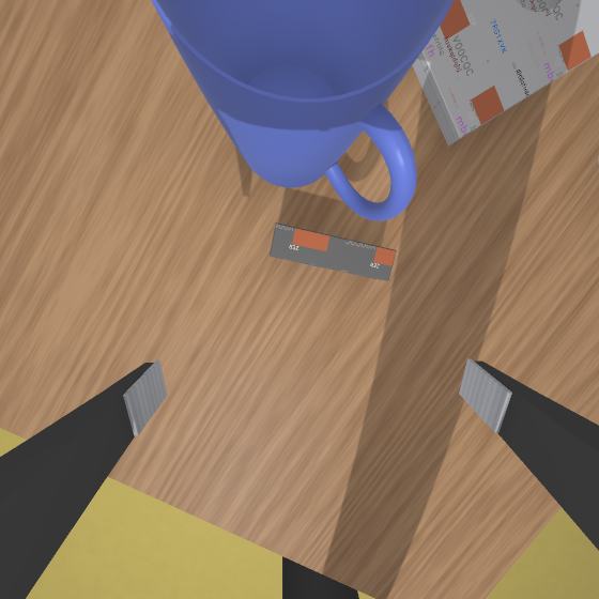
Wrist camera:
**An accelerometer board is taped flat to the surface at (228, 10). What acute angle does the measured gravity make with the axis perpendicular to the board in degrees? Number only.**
85

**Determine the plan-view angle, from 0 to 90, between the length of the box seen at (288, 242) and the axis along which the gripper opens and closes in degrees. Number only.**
12

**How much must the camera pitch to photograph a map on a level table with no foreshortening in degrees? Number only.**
9

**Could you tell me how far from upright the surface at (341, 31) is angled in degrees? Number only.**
5

